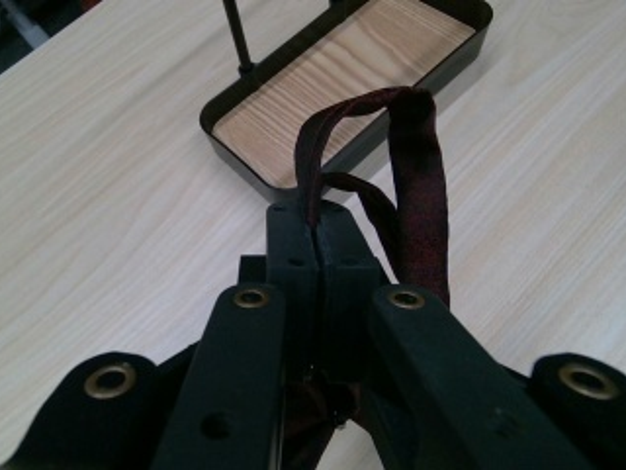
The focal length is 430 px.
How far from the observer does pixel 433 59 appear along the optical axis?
30.9 cm

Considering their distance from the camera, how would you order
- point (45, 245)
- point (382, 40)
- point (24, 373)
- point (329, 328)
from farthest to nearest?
point (382, 40) > point (45, 245) > point (24, 373) > point (329, 328)

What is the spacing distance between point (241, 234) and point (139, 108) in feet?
0.496

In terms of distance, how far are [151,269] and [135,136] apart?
0.117 metres

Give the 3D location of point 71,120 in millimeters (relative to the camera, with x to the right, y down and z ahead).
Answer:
(-203, -96, 338)

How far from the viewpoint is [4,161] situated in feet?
1.072

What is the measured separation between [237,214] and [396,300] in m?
0.215

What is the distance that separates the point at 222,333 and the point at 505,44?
0.334 meters

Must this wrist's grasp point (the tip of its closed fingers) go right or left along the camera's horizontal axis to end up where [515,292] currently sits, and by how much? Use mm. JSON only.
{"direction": "right", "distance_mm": 111}

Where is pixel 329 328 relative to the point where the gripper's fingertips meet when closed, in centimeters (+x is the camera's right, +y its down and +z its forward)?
(0.3, 1.7, -2.6)

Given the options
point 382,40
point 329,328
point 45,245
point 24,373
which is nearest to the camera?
point 329,328

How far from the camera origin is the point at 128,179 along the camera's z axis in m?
0.305

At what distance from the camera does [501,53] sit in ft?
1.036

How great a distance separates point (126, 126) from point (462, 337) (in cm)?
32.8

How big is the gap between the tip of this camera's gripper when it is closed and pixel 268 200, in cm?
17.0

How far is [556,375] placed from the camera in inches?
2.50

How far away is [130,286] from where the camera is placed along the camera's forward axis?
267 millimetres

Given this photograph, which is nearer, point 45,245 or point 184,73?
point 45,245

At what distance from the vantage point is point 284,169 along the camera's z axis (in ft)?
0.928

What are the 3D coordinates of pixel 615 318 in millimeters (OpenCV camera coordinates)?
(156, 43, 233)

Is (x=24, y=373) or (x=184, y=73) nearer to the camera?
(x=24, y=373)

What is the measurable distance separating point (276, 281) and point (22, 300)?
0.875 feet

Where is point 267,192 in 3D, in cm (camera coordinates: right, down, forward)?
(-3.0, -2.7, 26.9)

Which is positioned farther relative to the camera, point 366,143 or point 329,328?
point 366,143

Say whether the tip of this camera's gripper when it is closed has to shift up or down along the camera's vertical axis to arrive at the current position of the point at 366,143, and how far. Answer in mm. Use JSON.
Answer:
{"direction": "up", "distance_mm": 60}

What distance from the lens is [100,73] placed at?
1.177 feet

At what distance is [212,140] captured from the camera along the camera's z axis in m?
0.282
